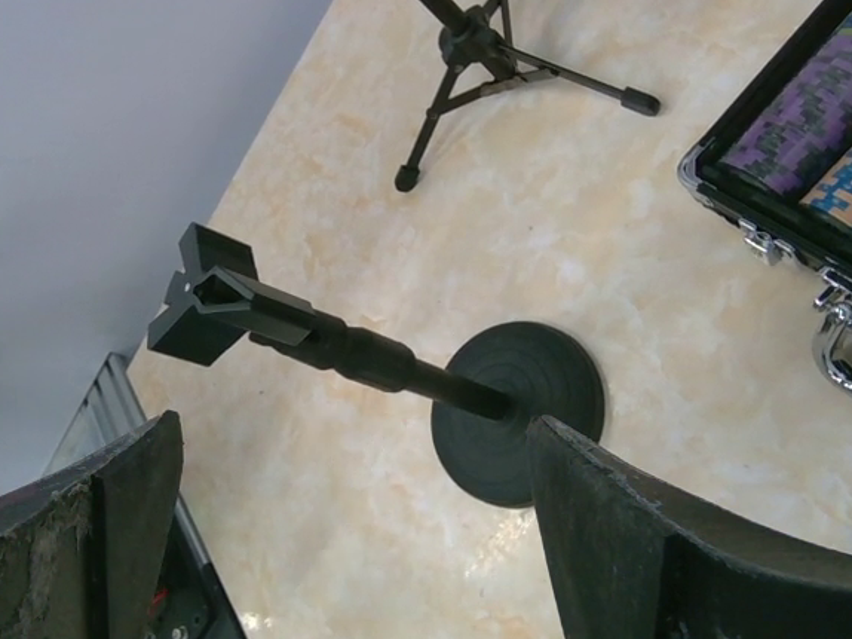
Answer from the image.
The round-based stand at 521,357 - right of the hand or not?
Yes
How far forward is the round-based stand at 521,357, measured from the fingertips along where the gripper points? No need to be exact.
Approximately 16 centimeters
